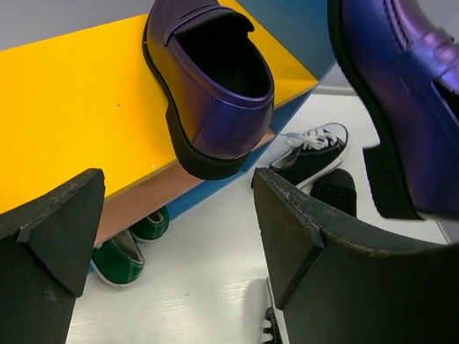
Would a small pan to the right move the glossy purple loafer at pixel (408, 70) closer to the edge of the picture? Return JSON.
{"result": "no"}
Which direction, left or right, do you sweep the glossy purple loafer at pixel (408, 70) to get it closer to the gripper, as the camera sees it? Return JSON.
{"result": "left"}
